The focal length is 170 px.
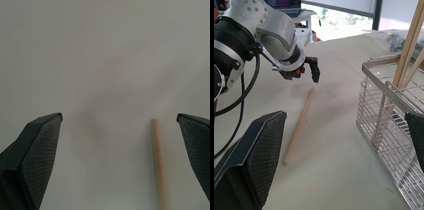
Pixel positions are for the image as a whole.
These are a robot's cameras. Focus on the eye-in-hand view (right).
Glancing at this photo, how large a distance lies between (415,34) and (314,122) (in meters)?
0.233

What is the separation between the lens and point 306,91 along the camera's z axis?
453 mm

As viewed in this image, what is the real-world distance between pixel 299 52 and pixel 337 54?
0.320 meters

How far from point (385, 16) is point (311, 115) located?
84.3cm

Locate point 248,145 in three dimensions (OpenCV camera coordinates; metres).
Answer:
(-0.026, 0.015, 0.063)

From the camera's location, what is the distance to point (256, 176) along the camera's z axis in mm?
63

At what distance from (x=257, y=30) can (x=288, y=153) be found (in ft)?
0.669

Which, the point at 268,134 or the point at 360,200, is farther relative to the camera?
the point at 360,200

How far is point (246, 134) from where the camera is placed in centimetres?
6.9

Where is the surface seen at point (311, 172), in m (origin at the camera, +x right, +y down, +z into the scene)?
(-0.012, 0.107, 0.274)

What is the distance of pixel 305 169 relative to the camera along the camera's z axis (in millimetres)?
278

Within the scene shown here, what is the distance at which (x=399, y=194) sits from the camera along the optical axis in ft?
0.790

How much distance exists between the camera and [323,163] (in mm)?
286

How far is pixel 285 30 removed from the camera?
10.90 inches

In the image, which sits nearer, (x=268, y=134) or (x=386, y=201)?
(x=268, y=134)

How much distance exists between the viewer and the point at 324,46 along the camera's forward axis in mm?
700

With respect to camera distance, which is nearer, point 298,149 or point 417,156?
point 417,156

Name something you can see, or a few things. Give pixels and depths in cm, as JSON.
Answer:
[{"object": "stick", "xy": [299, 127], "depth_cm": 34.7}]
